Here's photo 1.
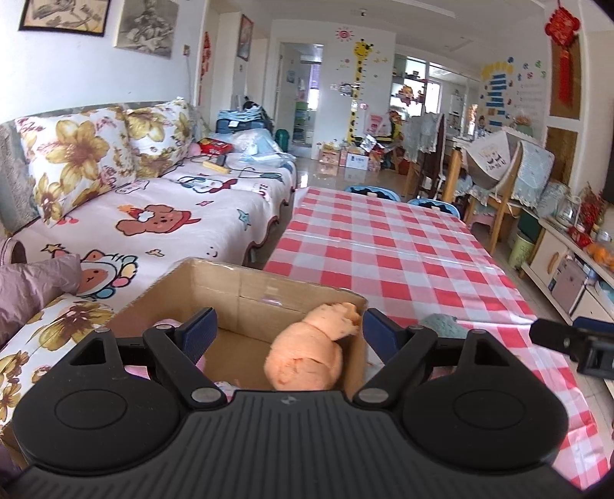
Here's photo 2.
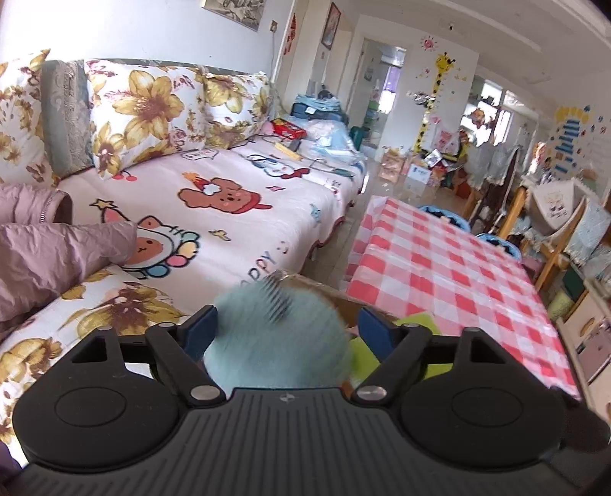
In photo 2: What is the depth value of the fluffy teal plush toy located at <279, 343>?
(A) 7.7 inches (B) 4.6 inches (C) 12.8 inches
(B)
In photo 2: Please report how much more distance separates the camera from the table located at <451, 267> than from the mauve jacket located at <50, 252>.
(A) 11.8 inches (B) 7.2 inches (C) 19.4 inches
(A)
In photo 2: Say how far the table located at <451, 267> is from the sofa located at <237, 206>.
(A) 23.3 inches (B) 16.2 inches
(A)
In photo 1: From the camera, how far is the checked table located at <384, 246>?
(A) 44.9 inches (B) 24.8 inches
(B)
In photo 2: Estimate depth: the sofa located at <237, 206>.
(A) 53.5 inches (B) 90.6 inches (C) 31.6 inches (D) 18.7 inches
(C)
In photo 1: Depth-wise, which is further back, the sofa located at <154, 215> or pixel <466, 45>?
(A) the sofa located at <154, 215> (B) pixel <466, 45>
(B)
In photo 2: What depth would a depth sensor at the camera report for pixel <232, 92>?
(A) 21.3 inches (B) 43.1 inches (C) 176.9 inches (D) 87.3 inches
(B)
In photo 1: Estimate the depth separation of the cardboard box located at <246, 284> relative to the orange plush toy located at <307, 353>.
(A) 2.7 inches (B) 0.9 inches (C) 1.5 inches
(A)
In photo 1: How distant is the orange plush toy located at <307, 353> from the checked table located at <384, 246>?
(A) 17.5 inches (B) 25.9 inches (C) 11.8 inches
(A)
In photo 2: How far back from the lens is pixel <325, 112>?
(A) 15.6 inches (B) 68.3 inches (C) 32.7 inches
(B)
